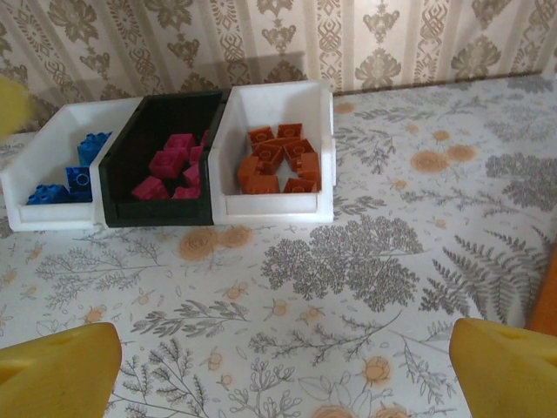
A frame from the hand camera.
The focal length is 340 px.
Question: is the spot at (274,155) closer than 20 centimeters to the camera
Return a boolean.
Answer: False

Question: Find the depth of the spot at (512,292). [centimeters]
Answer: 28.2 centimeters.

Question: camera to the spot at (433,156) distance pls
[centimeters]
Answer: It's about 40.7 centimeters away.

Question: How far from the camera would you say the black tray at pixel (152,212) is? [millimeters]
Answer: The depth is 352 millimeters.

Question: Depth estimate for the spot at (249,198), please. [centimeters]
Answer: It's roughly 33.5 centimeters from the lens.

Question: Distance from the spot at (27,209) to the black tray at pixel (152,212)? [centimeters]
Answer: Approximately 15.5 centimeters.

